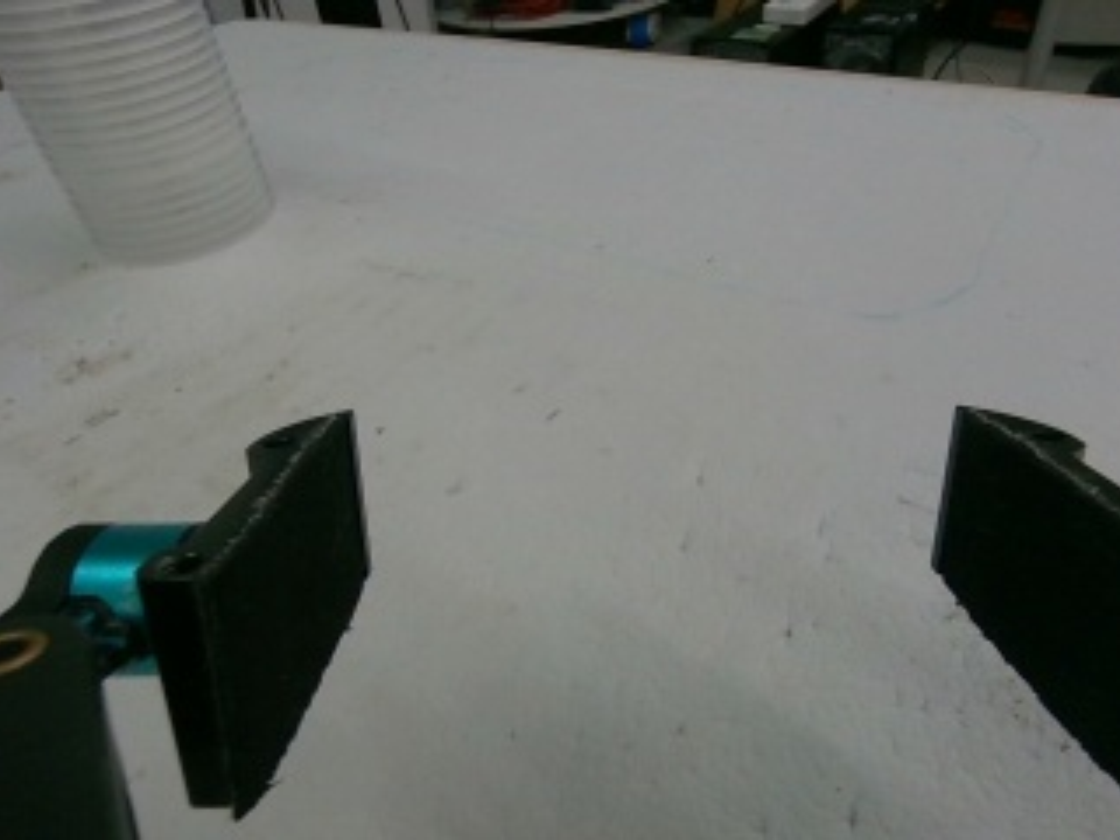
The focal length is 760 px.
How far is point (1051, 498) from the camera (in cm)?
6.7
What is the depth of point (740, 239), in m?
0.255
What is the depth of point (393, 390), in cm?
20.8
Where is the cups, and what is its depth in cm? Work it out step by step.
Position in the image: (134, 134)
Edges: (44, 150), (220, 49)
Size in pixels = √((220 − 44)² + (150 − 49)²) = 203 px
Real size ≈ 6.9 cm
Distance from the camera = focal length × real size / size in pixels = 760 × 6.9 / 203 = 25.8 cm
